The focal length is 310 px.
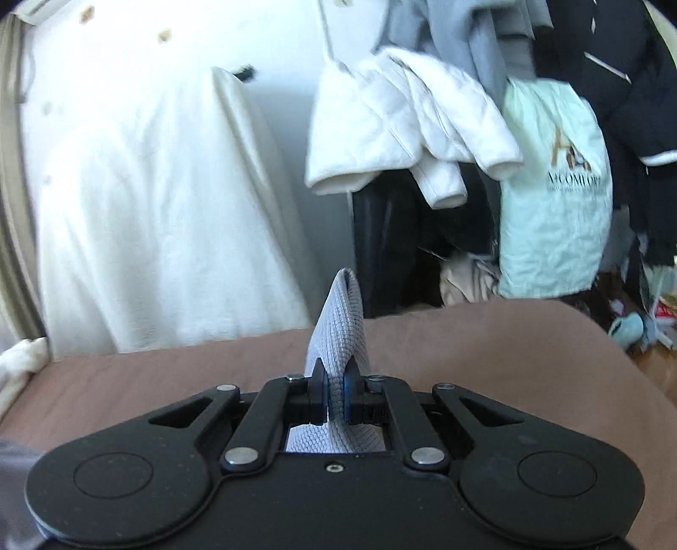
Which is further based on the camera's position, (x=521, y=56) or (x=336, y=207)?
(x=336, y=207)

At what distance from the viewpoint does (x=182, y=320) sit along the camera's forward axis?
0.63 meters

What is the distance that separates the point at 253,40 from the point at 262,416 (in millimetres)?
838

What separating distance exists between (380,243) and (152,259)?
51.0cm

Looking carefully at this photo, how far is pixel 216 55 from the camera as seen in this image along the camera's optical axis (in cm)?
47.3

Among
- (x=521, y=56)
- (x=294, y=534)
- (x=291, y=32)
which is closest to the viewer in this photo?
(x=294, y=534)

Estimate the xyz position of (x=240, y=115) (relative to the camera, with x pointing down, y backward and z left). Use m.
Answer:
(-0.348, -0.524, 0.176)

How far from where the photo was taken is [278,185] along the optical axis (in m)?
0.61

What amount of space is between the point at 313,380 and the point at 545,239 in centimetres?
71.5

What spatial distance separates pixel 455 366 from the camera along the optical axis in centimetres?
26.5

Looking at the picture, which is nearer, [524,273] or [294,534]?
[294,534]

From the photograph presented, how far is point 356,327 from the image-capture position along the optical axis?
5.02 inches

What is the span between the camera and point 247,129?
1.761ft

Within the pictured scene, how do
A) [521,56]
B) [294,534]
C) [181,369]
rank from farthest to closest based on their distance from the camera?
[521,56] > [181,369] > [294,534]

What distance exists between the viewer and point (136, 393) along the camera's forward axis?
0.909 ft

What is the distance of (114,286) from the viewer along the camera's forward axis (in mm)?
575

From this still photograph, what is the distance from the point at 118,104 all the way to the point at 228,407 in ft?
2.42

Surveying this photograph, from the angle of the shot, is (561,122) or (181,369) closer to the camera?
(181,369)

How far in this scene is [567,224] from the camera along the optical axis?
0.57 m

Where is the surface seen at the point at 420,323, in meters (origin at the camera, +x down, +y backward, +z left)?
(0.031, -0.326, -0.096)

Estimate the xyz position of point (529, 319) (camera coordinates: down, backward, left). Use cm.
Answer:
(2.8, -29.9, -22.2)

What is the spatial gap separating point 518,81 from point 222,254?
2.379 ft

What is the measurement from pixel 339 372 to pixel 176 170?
60.0cm
